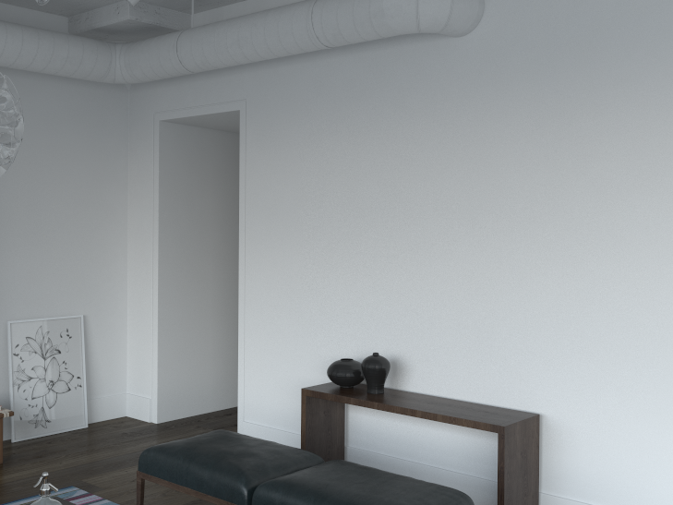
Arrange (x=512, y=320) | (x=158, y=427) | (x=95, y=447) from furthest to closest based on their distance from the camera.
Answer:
(x=158, y=427), (x=95, y=447), (x=512, y=320)

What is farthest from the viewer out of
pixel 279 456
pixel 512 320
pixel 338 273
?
pixel 338 273

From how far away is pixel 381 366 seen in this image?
15.8 feet

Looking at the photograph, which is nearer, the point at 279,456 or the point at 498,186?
the point at 279,456

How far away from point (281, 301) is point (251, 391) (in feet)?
2.38

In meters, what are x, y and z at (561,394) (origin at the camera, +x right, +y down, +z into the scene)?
(1.18, 0.74, 4.36)

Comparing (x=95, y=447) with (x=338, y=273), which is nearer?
(x=338, y=273)

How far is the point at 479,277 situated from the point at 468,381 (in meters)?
0.60

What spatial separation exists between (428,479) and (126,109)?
3.88 m

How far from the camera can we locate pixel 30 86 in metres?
6.06

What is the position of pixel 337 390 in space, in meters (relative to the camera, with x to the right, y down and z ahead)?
(0.00, 0.83, 4.92)

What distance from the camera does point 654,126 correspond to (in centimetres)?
402

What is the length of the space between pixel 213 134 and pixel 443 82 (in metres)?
2.74

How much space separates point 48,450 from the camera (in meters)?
5.74

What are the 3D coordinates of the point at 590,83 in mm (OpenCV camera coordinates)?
(1295, -864, 4222)

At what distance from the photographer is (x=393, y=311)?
5.05 m

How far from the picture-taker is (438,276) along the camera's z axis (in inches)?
190

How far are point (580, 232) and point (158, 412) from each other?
12.5 ft

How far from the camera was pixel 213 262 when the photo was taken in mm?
6994

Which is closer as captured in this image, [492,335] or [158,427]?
[492,335]

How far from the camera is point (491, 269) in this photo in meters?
4.61

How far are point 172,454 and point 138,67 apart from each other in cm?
309

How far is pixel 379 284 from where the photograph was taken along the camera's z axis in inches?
201
